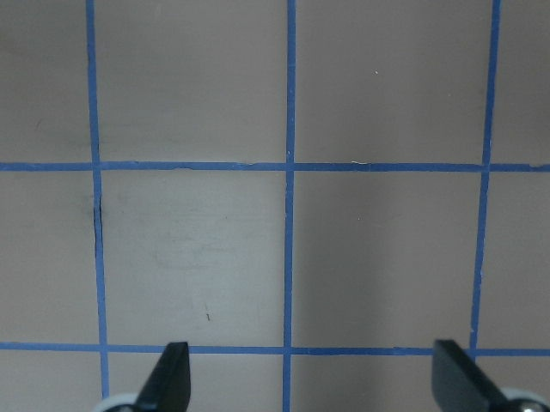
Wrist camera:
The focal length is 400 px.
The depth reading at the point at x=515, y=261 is 50.1 centimetres.
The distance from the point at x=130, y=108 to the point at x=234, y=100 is 12.8 centimetres.
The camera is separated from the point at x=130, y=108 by 48.6 centimetres.
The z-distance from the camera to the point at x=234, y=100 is 48.4 centimetres.
